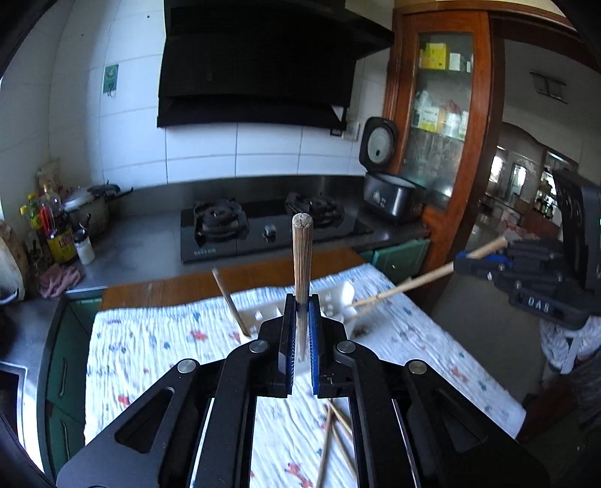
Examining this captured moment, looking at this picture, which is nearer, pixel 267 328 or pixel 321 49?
pixel 267 328

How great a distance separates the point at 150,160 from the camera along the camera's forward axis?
80.7cm

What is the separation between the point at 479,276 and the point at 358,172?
4.228ft

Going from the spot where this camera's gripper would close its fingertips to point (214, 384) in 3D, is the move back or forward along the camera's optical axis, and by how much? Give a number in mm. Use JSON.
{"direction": "back", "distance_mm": 70}

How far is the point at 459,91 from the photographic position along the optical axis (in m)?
0.772

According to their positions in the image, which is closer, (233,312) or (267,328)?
(267,328)

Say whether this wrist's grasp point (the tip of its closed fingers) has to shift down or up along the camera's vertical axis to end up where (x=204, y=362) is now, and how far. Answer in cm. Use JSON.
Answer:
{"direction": "down", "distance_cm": 18.5}

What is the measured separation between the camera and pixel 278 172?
1.129m

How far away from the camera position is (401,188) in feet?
3.167

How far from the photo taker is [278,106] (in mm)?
904

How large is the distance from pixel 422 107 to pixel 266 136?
2.883 feet

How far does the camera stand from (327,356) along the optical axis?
7.2 centimetres

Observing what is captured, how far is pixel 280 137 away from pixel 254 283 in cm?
76.4

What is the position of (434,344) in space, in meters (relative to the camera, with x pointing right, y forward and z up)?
(0.298, 0.428, -0.231)

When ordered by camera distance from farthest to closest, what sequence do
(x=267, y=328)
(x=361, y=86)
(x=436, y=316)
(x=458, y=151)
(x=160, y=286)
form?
(x=436, y=316) → (x=361, y=86) → (x=458, y=151) → (x=160, y=286) → (x=267, y=328)

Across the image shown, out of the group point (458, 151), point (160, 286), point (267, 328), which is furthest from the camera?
point (458, 151)

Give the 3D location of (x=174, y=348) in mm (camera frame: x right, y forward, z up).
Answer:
(-250, 367, -206)

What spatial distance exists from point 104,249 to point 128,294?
325 millimetres

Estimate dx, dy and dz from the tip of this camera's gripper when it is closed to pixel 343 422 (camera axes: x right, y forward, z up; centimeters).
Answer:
(6.3, 14.7, -24.5)

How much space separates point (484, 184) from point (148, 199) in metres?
1.639

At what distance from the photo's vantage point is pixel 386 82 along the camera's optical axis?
3.577 feet

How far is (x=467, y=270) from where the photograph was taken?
170mm

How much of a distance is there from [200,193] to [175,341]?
2.485 ft

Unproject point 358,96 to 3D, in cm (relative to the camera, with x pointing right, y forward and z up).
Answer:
(31.1, 108.1, 81.8)

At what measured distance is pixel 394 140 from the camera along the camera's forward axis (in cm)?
114.6

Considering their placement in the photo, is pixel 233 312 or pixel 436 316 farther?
pixel 436 316

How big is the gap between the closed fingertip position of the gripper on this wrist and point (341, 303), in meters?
0.288
